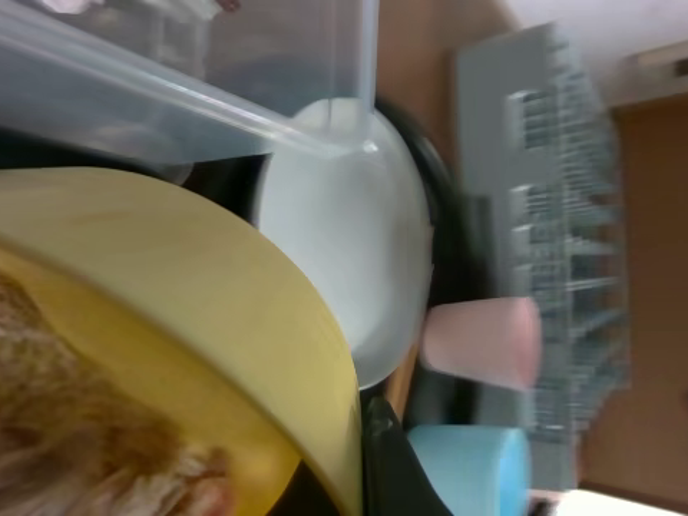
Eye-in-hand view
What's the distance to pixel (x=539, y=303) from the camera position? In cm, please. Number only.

45.1

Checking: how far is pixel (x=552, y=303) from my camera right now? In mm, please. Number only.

446

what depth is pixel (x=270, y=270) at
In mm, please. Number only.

91

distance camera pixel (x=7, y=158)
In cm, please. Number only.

15.4

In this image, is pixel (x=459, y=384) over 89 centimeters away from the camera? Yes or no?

No

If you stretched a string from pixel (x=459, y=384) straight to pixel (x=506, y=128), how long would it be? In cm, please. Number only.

26.3

